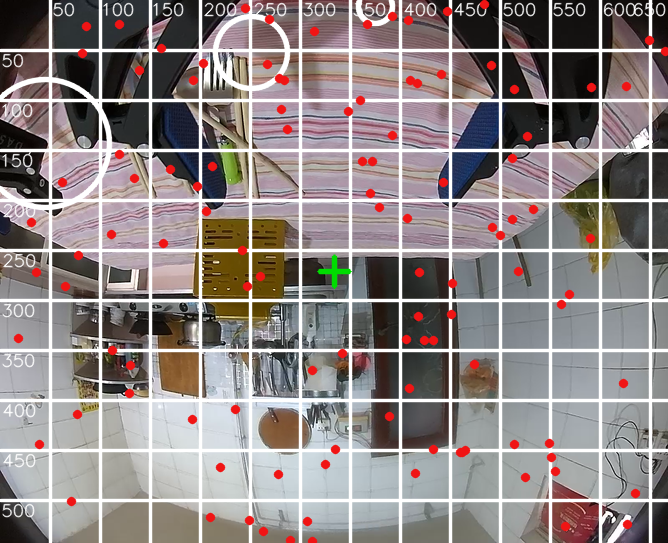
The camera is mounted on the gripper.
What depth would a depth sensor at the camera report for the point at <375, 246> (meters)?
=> 0.554 m
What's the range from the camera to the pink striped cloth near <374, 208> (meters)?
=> 0.385 m
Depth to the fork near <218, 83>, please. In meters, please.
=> 0.144 m
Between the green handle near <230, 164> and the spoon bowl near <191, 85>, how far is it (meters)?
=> 0.115 m
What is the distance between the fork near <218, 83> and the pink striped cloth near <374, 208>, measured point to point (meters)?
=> 0.290 m
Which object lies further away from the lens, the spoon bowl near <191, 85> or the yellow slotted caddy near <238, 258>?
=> the yellow slotted caddy
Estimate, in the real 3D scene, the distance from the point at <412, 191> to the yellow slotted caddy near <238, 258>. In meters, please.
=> 0.286 m
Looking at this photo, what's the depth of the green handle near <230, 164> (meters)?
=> 0.249 m
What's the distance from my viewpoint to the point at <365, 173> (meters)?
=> 0.296 m
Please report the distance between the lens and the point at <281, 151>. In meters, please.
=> 0.248 m
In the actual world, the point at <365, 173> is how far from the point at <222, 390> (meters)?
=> 1.841 m
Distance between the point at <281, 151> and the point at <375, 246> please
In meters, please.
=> 0.346 m
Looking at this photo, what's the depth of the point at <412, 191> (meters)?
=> 0.335 m
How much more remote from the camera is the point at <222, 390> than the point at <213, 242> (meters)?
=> 1.229 m
